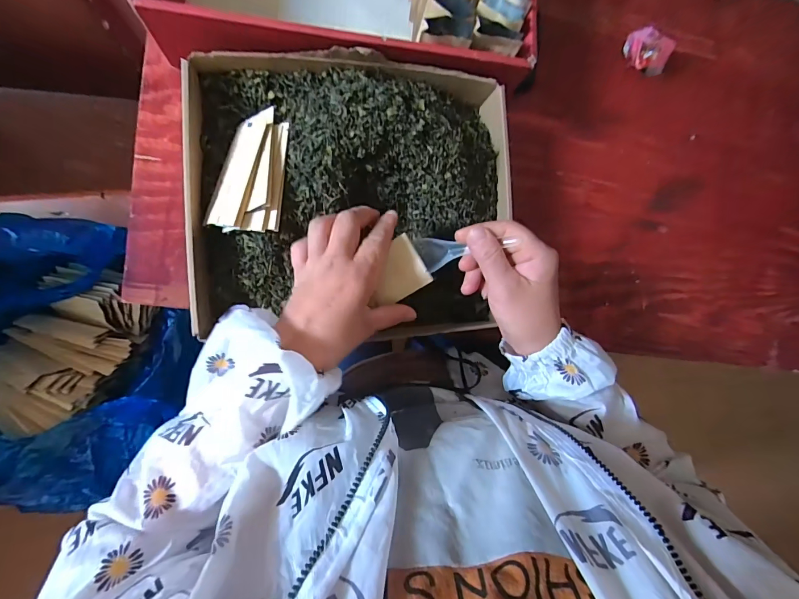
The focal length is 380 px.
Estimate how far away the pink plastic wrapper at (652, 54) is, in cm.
53.3
